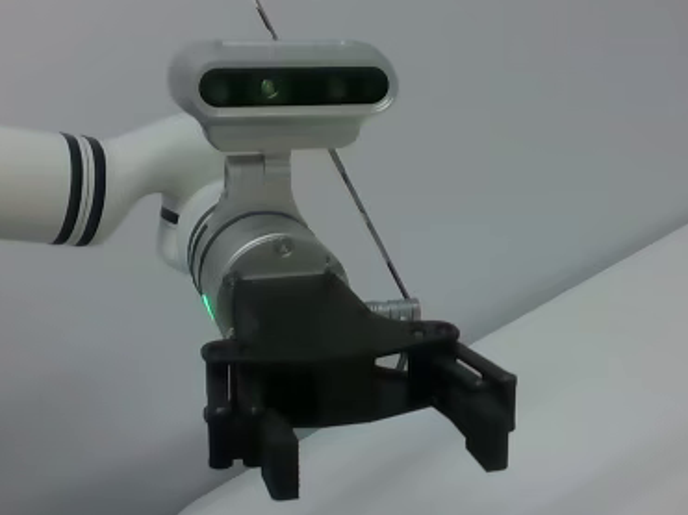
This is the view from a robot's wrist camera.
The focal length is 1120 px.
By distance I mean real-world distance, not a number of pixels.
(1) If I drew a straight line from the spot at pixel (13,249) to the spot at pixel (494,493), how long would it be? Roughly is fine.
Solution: 0.39 m.
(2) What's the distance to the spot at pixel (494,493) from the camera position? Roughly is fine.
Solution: 0.61 m.
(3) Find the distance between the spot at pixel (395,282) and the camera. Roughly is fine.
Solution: 0.88 m.
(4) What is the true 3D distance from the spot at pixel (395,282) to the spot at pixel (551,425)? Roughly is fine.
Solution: 0.25 m.
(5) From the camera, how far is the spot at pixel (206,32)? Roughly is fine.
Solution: 0.83 m.
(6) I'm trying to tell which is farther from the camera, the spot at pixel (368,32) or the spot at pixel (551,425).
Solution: The spot at pixel (368,32).
